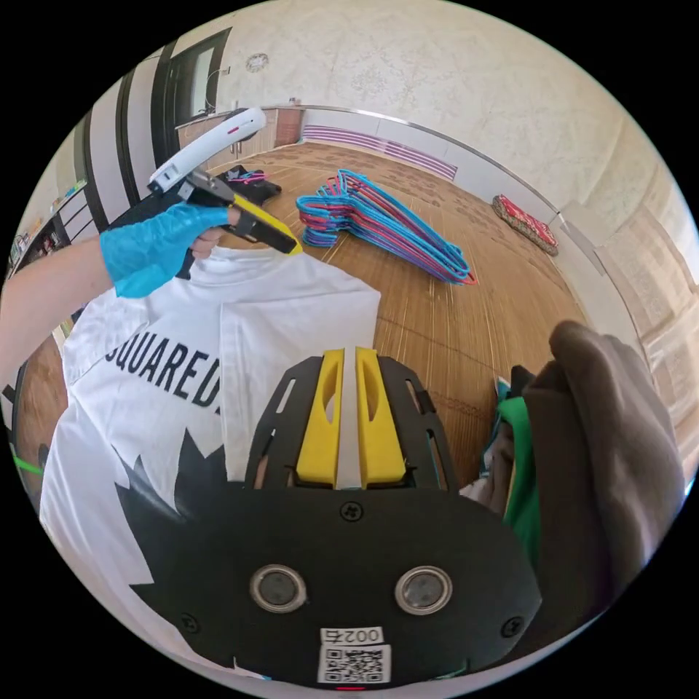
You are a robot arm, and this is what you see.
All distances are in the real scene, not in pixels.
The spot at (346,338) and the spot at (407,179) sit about 108.8 centimeters from each other.
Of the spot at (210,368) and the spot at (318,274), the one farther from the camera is the spot at (318,274).
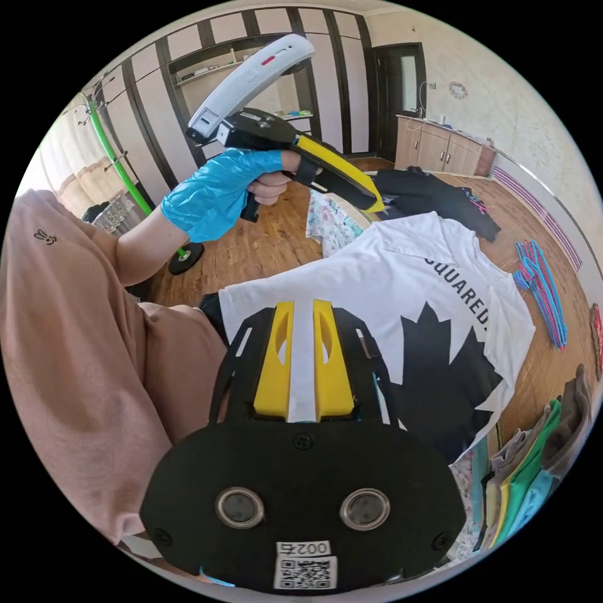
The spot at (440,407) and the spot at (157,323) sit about 43.3 centimeters from each other.
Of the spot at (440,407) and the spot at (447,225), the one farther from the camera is the spot at (447,225).
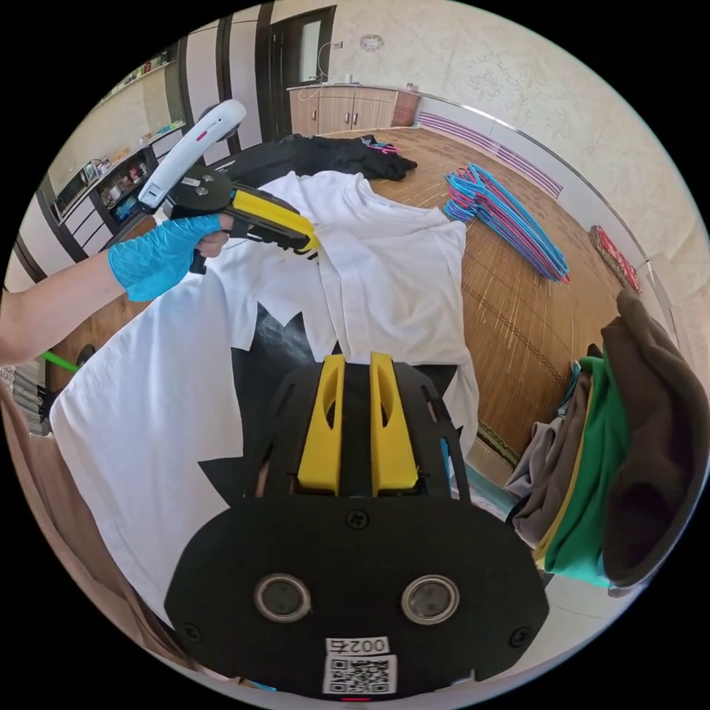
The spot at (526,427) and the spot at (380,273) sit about 29.3 centimeters from each other.
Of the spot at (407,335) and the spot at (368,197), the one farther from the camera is the spot at (368,197).
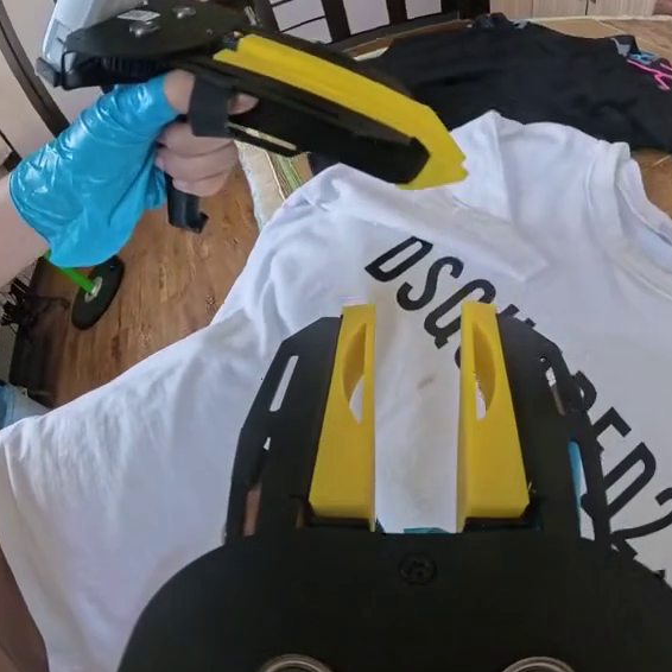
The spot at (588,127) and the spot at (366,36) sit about 259.0 centimeters from each other.
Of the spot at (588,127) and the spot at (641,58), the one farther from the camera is the spot at (641,58).
